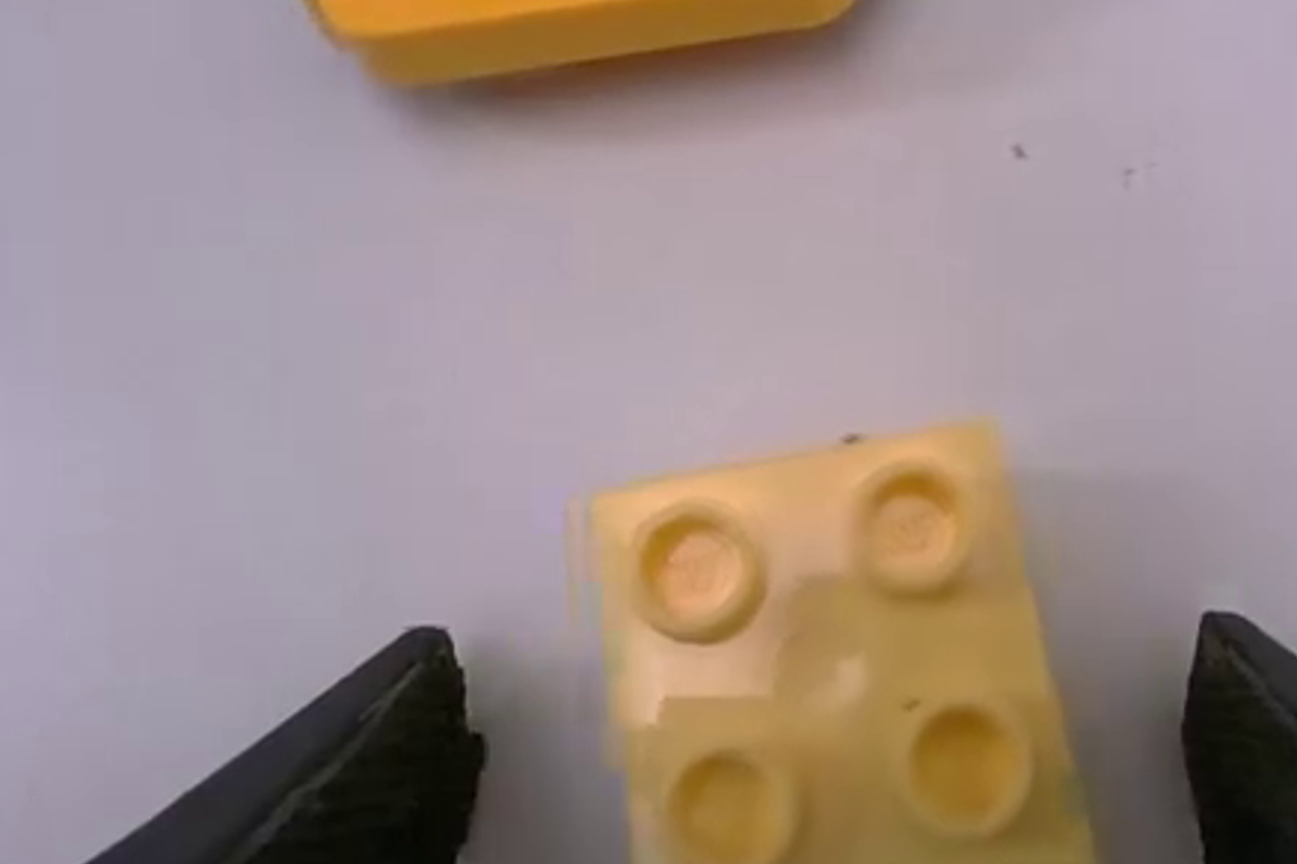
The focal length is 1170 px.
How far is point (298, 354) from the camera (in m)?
0.114
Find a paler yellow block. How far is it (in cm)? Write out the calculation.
Location: (838, 737)
Endpoints: (617, 744), (1055, 690)
Size in the image = √((1055 - 617)² + (744 - 690)²) = 441 px
Actual size ≈ 3.0 cm
Distance from the camera = focal length × actual size / size in the image = 1170 × 3.0 / 441 = 8.0 cm
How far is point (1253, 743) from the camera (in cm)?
8.1
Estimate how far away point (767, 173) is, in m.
0.119
